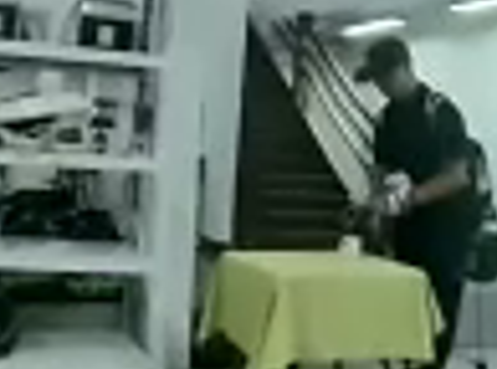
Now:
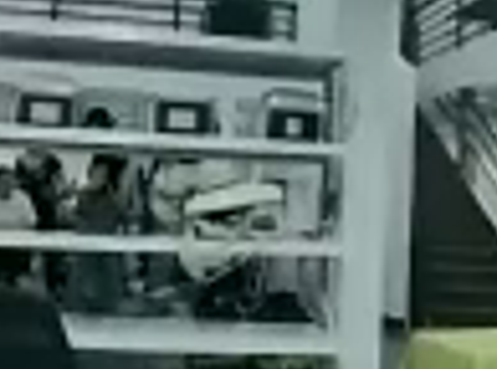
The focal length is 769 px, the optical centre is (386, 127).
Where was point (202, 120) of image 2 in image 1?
[9, 23]
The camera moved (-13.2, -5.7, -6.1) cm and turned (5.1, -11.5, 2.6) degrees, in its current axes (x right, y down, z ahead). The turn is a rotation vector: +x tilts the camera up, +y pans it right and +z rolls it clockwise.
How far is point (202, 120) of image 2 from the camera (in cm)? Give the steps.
Match in image 1: (9, 23)
Lens distortion: too large to triangulate
Estimated depth ≈ 328.5 cm
